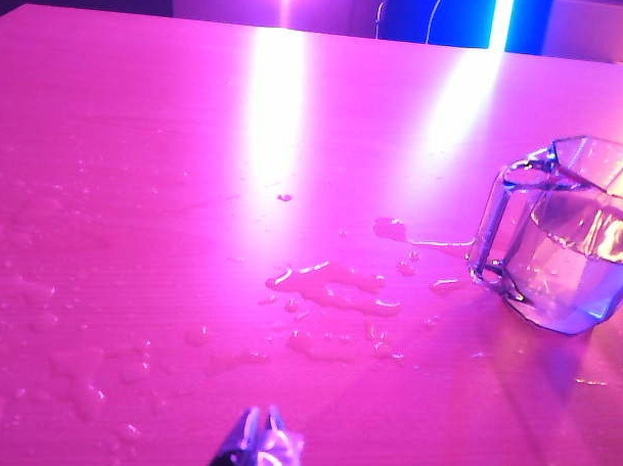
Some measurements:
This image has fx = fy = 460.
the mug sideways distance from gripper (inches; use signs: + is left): -5.9
